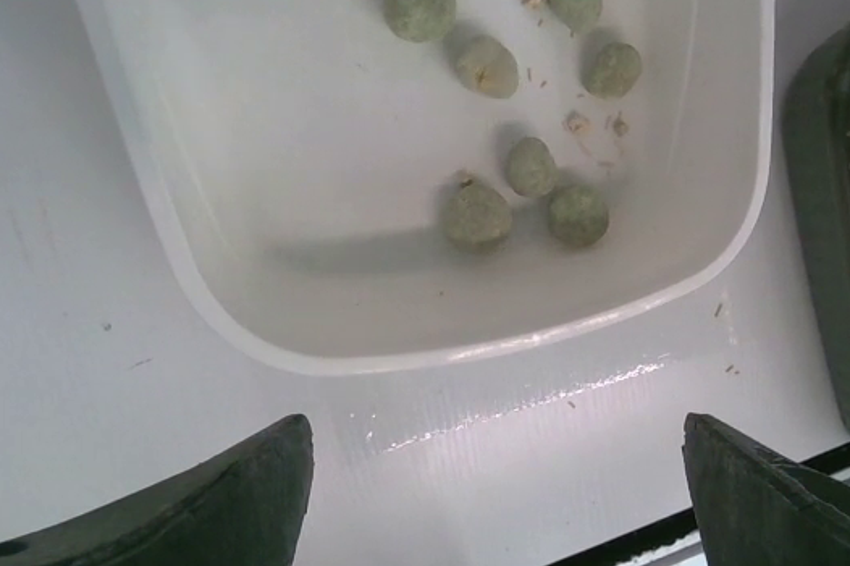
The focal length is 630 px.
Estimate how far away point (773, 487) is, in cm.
9.9
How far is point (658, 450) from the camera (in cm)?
42.8
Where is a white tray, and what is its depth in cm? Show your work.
Pixel: (301, 141)
Edge pixels: (136, 168), (766, 168)
Size in pixels = 766 - 136 = 630 px
True size ≈ 27.2 cm
Distance from the camera = focal length * true size / size in pixels = 630 * 27.2 / 630 = 27.2 cm
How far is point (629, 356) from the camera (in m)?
0.401
